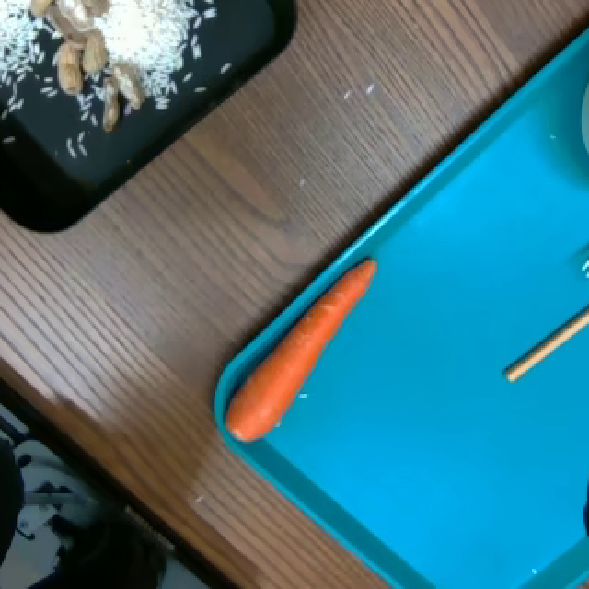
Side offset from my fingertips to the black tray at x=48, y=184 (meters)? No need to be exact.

0.15 m to the left.

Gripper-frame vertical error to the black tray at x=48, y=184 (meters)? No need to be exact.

0.04 m down.

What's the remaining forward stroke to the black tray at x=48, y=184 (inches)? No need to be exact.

10 in.

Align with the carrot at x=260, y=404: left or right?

Left.

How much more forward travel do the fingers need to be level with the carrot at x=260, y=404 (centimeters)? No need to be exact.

21 cm.

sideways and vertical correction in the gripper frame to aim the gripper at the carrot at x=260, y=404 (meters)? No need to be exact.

0.03 m to the left; 0.16 m down.

